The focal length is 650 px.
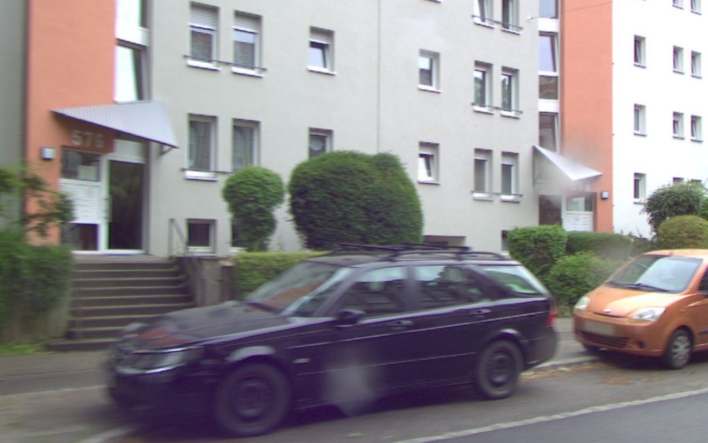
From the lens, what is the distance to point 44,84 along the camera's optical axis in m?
13.7

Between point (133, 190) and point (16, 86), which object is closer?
point (16, 86)

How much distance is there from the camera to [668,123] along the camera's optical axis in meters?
27.1

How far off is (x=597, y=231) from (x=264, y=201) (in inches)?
376

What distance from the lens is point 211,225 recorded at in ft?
53.5

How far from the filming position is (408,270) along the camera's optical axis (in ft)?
20.4

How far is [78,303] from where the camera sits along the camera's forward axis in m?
11.4

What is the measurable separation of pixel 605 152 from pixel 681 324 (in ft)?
48.1

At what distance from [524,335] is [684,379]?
192 centimetres

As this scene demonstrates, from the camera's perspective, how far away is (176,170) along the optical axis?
15796 millimetres

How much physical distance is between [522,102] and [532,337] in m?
15.9

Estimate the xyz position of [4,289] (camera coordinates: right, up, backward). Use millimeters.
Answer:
(-5468, -1017, -10240)

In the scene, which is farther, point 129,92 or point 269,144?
point 269,144

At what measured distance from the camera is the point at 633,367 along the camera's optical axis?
8207 mm

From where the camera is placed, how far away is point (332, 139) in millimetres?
17963

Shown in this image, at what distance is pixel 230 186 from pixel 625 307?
8130 millimetres

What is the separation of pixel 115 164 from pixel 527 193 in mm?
12805

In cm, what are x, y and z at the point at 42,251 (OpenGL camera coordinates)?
(-505, -47, -1064)

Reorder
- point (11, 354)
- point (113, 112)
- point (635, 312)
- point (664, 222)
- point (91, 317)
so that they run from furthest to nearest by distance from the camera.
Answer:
point (664, 222), point (113, 112), point (91, 317), point (11, 354), point (635, 312)

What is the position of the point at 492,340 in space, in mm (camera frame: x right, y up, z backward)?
(1428, -1184, -6671)

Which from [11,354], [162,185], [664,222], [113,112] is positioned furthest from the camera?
[664,222]

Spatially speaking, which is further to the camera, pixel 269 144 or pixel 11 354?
pixel 269 144

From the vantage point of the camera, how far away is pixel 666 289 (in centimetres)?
861
